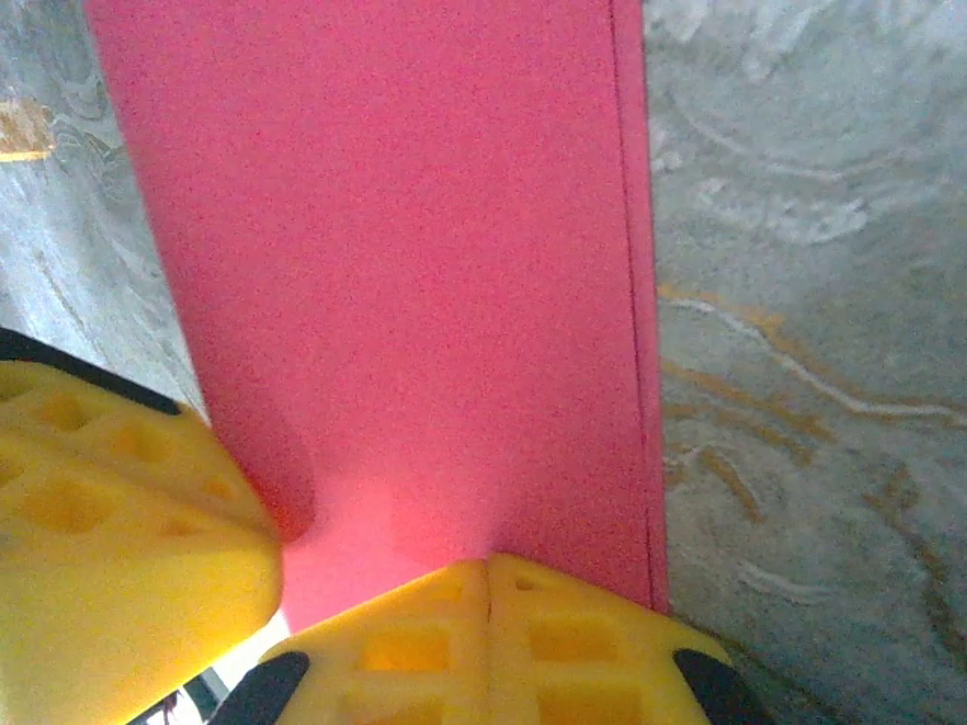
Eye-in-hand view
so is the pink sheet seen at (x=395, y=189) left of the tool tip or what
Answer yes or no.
Yes

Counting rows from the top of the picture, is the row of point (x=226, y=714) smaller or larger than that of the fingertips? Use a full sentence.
The row number is larger for point (x=226, y=714).

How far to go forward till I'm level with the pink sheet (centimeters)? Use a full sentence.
In the gripper's forward direction, the gap from the tips to the pink sheet measures 1 centimetre.

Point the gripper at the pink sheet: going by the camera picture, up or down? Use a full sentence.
In my own camera frame, to point at the pink sheet I have to go up.

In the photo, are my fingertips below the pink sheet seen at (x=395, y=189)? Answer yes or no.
Yes.

